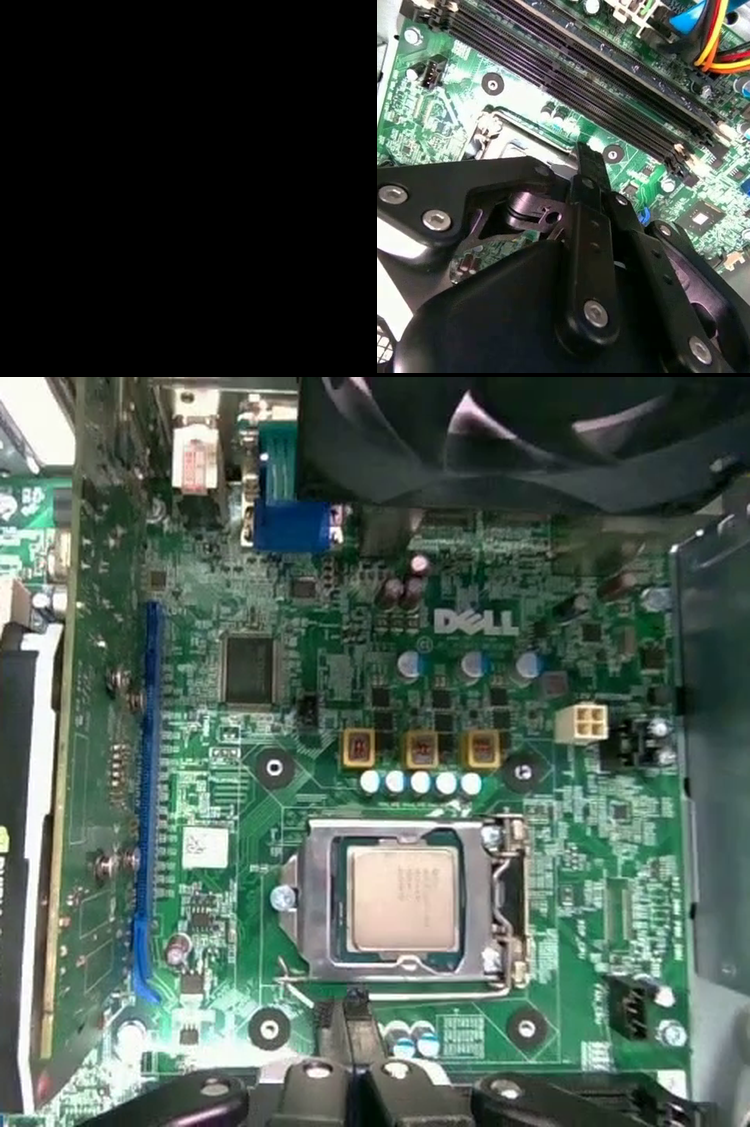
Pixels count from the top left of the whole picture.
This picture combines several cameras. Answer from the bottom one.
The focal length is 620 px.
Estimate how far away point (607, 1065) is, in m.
0.180
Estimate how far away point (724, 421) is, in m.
0.120
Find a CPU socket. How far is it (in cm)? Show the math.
Location: (401, 903)
Edges: (295, 900), (526, 900)
Span in pixels = 526 - 295 = 231 px
Real span ≈ 6.8 cm
Distance = focal length * real span / span in pixels = 620 * 6.8 / 231 = 18.3 cm
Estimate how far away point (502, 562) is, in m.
0.194
